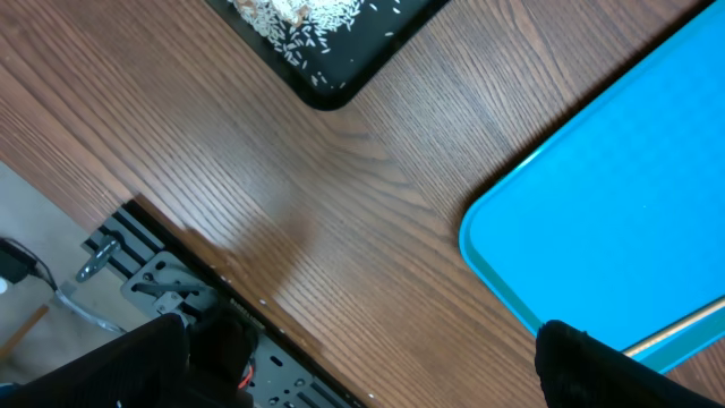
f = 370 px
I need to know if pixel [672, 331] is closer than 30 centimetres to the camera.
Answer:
no
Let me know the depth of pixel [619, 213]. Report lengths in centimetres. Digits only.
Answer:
35.7
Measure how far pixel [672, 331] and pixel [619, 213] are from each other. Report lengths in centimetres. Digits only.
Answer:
16.5
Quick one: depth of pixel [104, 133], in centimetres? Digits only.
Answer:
32.5
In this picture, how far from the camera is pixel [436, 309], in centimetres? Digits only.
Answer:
39.2
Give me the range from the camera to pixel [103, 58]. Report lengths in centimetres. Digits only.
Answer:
30.5
